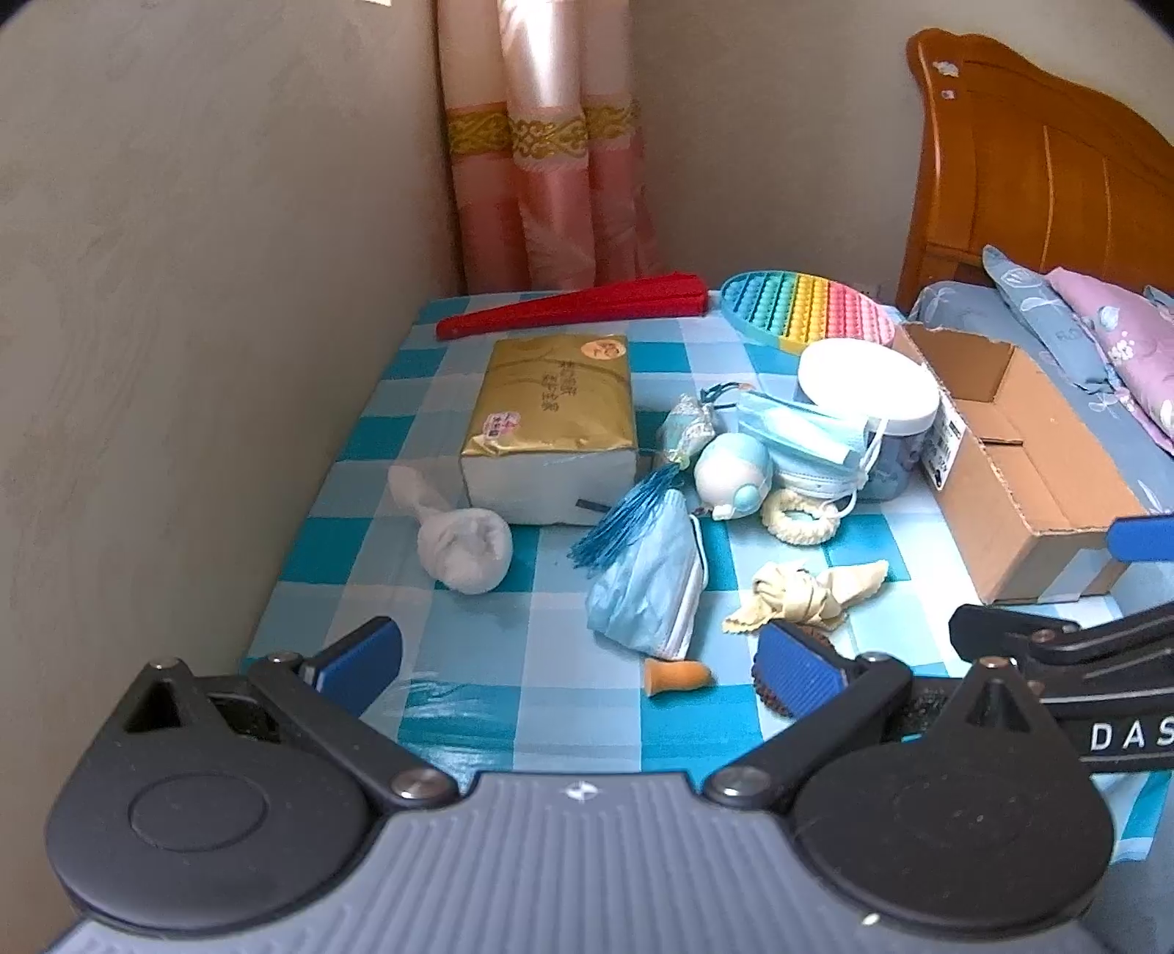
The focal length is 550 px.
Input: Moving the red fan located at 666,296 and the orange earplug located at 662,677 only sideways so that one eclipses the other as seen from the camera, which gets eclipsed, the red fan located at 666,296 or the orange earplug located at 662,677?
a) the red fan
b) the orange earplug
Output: a
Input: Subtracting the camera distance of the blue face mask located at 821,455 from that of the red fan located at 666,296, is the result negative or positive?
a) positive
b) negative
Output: a
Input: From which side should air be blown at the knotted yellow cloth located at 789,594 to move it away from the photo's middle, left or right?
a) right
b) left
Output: b
